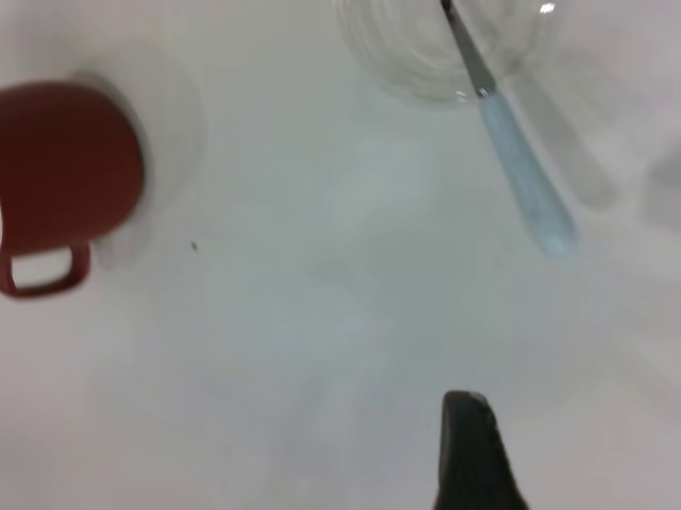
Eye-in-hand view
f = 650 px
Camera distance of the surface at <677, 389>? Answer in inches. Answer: 10.0 in
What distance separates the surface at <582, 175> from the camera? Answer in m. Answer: 0.242 m
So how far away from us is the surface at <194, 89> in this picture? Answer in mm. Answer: 332 mm
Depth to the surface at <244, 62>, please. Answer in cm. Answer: 30.8 cm
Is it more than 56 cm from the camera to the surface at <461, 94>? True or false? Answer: false
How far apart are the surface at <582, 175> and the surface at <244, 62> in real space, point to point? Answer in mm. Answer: 163 mm
